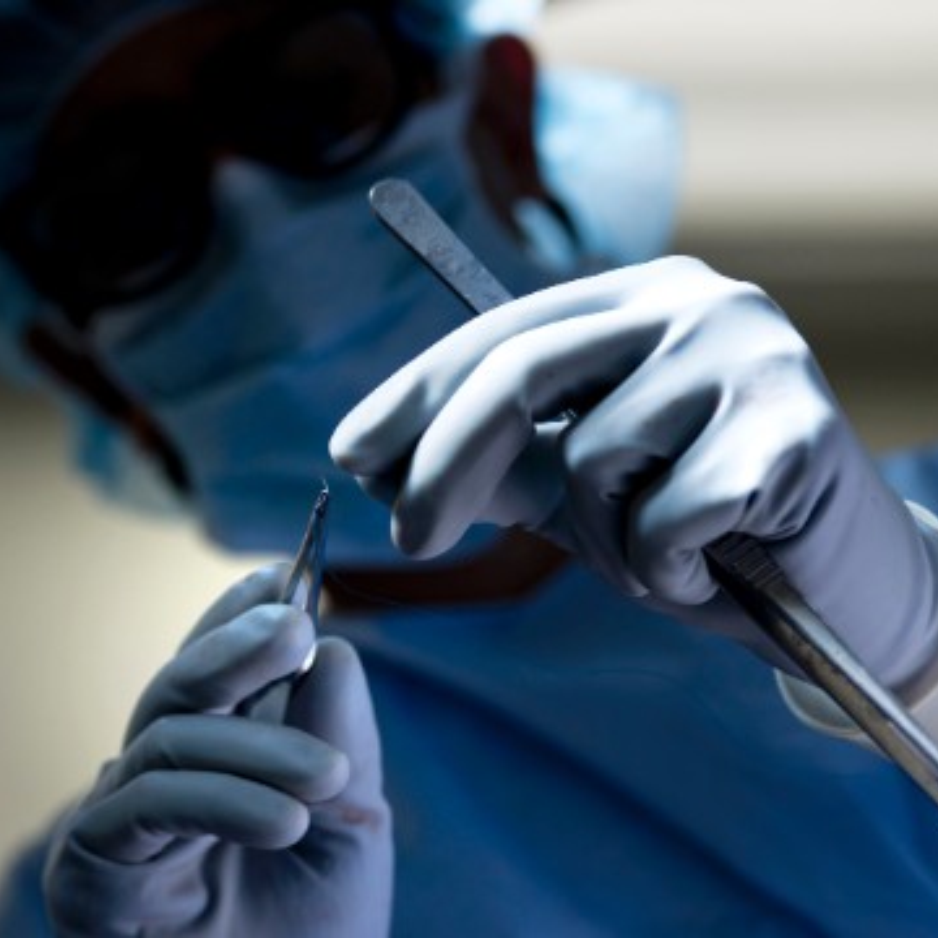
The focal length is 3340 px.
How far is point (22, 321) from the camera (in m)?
1.299
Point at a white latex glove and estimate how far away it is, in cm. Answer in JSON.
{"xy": [655, 457], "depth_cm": 79.1}
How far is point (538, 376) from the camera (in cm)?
79.0
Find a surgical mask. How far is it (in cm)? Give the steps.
Pixel: (303, 334)
Endpoints: (194, 501), (470, 89)
Apparent span = √((470 - 194)² + (501 - 89)²) = 496 px
True span ≈ 16.8 cm
Distance from the camera = focal length × true span / apparent span = 3340 × 16.8 / 496 = 113.1 cm
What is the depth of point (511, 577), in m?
1.152
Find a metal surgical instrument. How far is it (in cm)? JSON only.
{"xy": [751, 577], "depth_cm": 79.7}
